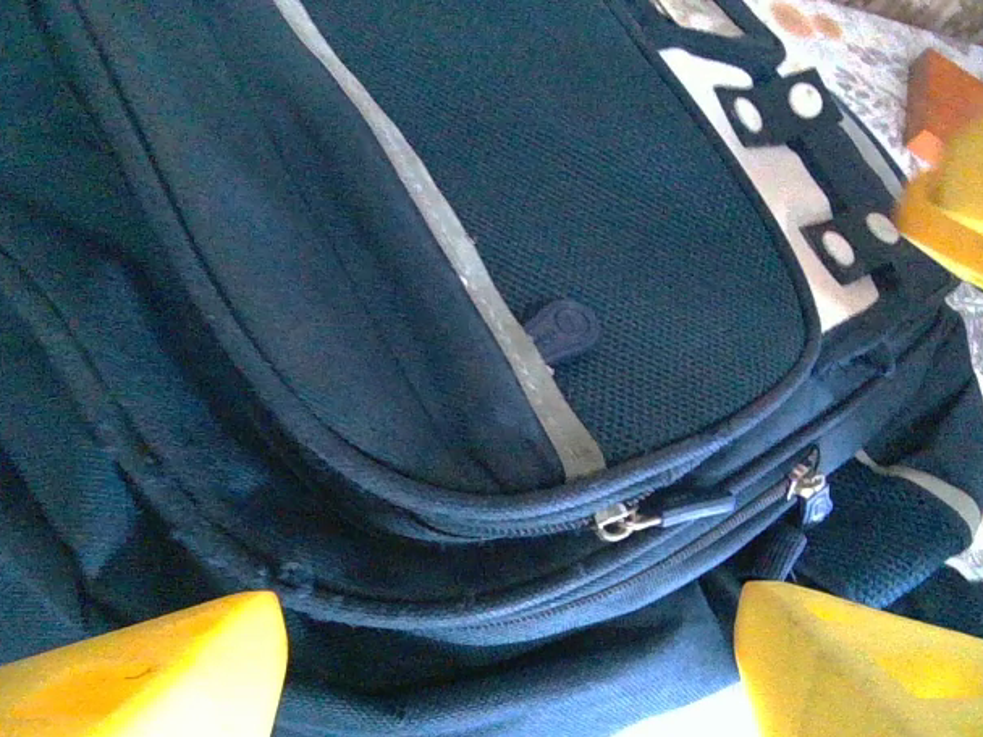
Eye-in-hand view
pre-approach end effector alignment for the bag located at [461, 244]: left: 0.4 inches, up: 1.6 inches
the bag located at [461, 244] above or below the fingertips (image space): above
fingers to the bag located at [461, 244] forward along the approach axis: 2.7 inches
